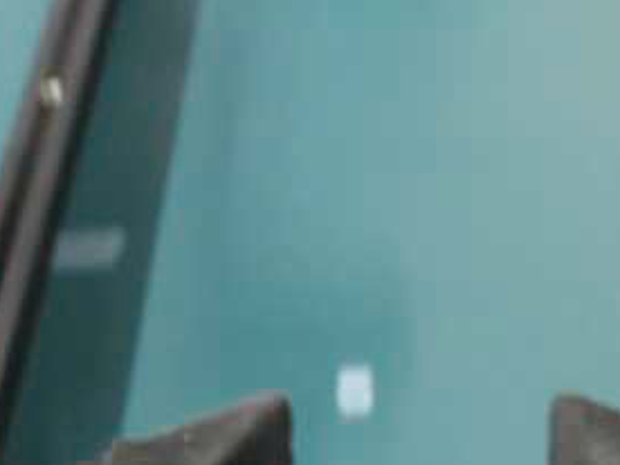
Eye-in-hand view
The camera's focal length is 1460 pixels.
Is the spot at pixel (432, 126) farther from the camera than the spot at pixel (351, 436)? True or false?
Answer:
True.
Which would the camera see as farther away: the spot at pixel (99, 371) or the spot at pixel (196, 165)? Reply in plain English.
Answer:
The spot at pixel (196, 165) lies farther out.
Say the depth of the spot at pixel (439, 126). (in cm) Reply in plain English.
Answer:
Close to 56.1 cm.
